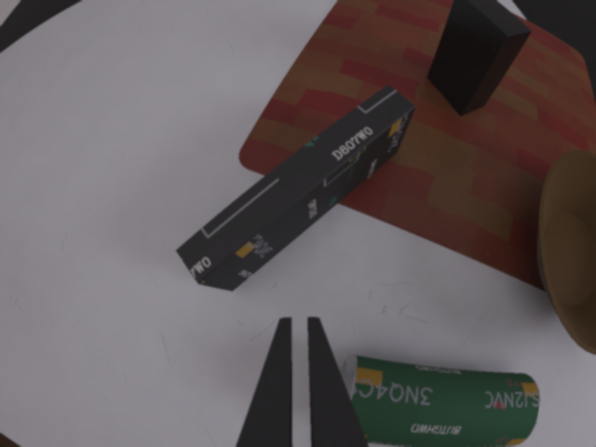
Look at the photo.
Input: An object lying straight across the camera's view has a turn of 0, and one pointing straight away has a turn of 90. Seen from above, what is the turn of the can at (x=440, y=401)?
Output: 13 deg
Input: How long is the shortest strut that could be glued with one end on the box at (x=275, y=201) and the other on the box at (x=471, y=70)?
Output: 8 centimetres
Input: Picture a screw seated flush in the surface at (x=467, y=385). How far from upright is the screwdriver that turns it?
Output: 50 deg
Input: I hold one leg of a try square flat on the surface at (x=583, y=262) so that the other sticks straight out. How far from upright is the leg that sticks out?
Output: 0 deg
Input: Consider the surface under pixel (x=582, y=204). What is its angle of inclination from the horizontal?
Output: 51 deg
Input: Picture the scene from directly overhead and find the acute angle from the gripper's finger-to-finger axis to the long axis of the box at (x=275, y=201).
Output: 39 deg
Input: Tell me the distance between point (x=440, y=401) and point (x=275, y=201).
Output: 14 centimetres
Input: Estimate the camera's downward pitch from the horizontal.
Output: 73 deg
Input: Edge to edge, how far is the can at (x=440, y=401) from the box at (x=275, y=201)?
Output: 8 centimetres
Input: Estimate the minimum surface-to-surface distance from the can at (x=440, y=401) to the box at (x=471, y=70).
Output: 20 centimetres
